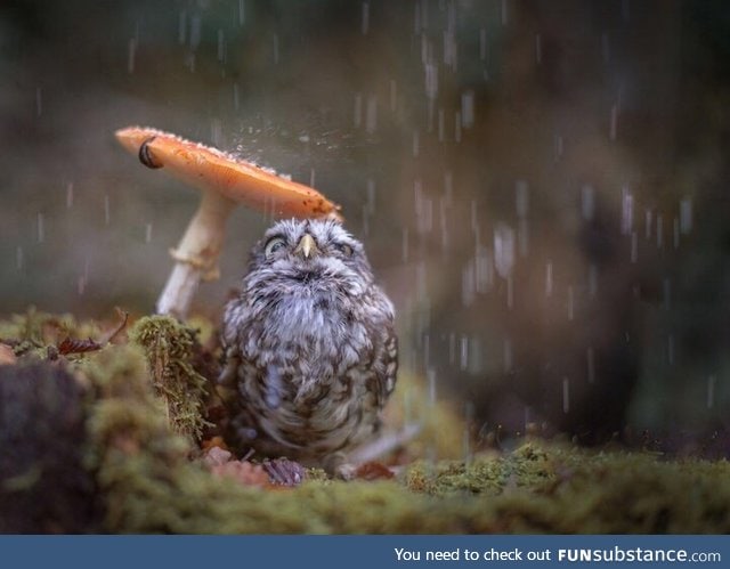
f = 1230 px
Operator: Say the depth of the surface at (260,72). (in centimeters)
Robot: Around 94.0 centimeters.
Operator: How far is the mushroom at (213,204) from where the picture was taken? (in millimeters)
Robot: Around 897 millimeters.
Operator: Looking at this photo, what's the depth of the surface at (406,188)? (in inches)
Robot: Around 38.6 inches.
